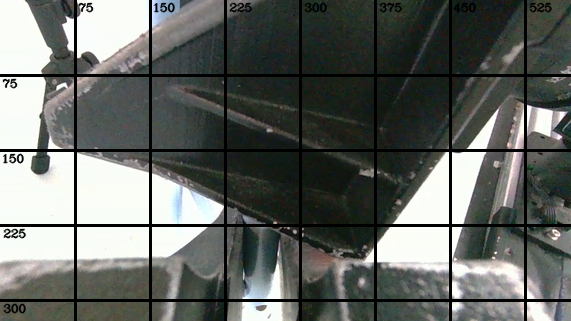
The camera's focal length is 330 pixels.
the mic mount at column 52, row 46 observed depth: 0.297 m
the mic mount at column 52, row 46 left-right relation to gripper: Left
